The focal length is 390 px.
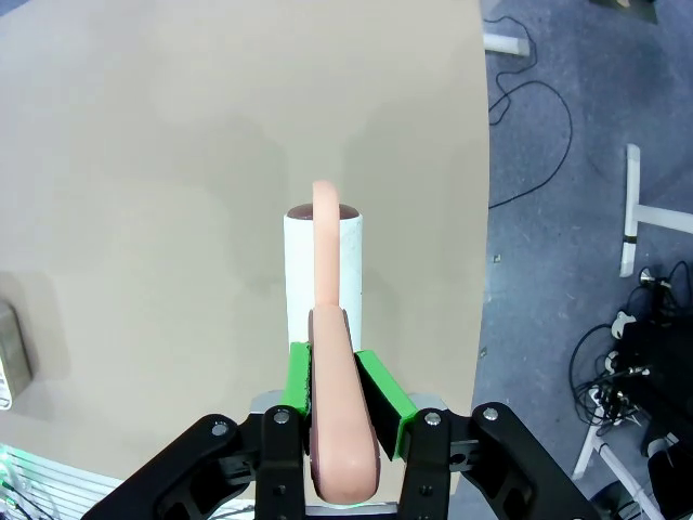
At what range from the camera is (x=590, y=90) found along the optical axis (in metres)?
1.045

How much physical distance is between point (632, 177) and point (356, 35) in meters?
1.281

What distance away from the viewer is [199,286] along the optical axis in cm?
33.7

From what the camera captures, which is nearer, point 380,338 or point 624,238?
point 380,338

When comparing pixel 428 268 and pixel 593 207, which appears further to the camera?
pixel 593 207

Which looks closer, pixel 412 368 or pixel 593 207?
pixel 412 368

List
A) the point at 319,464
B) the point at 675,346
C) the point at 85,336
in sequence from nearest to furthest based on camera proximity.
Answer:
the point at 319,464, the point at 85,336, the point at 675,346

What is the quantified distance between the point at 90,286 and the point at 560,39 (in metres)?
1.409

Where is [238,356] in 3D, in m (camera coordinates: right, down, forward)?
(-0.102, 0.084, 0.351)

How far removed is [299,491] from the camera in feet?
0.254

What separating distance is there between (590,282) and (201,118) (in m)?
1.326

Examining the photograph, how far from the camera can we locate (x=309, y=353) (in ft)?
0.469

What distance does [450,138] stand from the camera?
1.018 ft

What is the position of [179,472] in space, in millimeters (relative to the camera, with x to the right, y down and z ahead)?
(-42, 51, 82)

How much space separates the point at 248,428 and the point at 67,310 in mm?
359

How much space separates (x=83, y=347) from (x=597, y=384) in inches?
63.19

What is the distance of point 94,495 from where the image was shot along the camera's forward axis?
40.6 centimetres

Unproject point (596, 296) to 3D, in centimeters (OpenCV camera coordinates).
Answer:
(88.4, 10.3, 119.8)

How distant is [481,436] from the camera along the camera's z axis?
99 millimetres

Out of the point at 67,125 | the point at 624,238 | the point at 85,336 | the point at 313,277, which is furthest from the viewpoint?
the point at 624,238

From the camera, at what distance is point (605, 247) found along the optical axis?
1.160 meters

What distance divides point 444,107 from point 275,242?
0.183 metres

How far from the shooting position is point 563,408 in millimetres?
1294
